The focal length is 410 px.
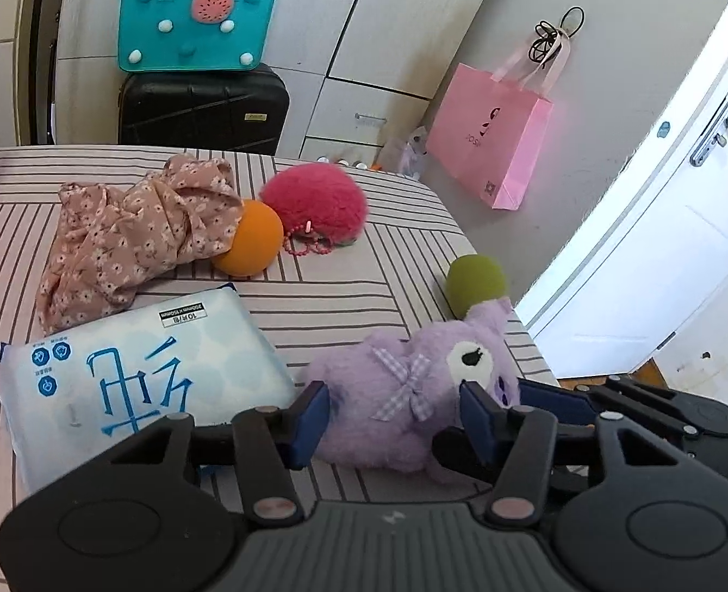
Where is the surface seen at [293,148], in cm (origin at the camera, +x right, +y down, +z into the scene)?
(-20.6, -42.2, 110.6)

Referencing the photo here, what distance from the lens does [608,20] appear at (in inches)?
22.68

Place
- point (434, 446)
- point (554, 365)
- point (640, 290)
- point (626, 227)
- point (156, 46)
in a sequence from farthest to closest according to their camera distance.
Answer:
1. point (554, 365)
2. point (640, 290)
3. point (626, 227)
4. point (156, 46)
5. point (434, 446)

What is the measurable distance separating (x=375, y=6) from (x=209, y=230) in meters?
0.954

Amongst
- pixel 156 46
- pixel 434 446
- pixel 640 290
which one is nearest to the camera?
pixel 434 446

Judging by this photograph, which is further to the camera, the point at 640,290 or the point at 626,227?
the point at 640,290

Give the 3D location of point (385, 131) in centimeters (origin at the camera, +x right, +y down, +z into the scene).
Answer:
(6.1, -49.8, 116.5)

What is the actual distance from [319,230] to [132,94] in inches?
25.54

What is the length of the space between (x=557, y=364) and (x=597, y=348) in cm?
15.5

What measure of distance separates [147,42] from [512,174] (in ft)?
2.568

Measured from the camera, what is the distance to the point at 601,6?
58.4cm

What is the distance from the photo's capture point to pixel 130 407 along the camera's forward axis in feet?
0.432

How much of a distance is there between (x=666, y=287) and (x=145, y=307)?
1.263 metres

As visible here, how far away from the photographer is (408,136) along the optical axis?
116.5 cm

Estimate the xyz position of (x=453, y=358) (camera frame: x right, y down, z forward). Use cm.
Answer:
(3.9, 2.7, 17.3)

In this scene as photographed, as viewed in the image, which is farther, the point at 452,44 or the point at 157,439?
the point at 452,44

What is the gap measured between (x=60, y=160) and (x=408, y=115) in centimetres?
108.2

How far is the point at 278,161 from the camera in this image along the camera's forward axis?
308mm

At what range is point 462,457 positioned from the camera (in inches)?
5.67

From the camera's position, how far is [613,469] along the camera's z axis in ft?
0.212

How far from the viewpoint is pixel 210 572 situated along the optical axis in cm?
4.2

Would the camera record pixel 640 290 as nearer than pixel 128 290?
No

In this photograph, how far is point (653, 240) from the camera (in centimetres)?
76.6
